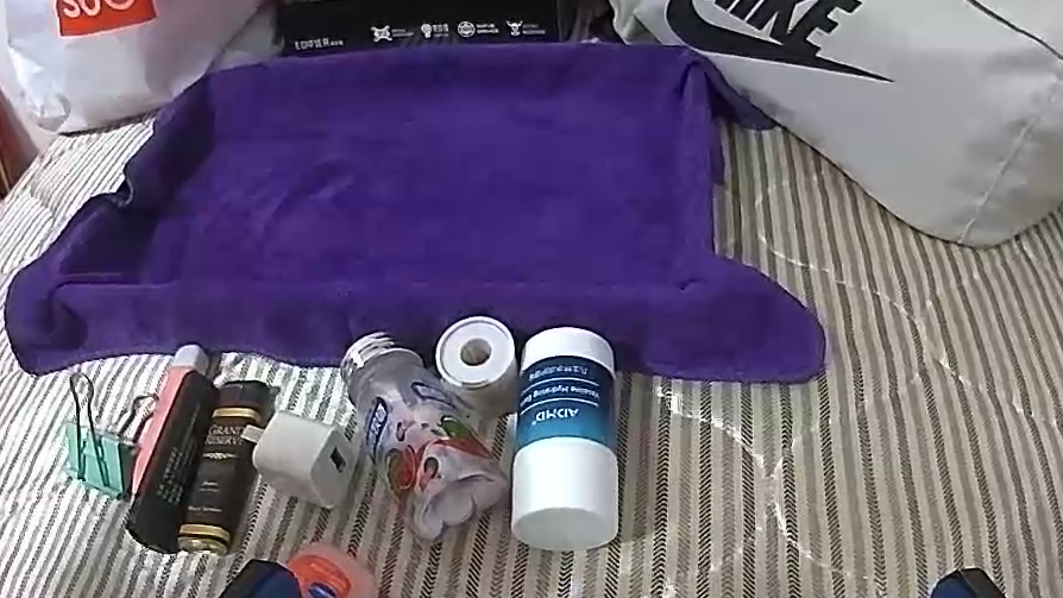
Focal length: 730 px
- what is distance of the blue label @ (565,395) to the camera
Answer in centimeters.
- It's 25.2 centimeters away.
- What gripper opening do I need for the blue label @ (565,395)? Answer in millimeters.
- Looks like 33 millimeters.
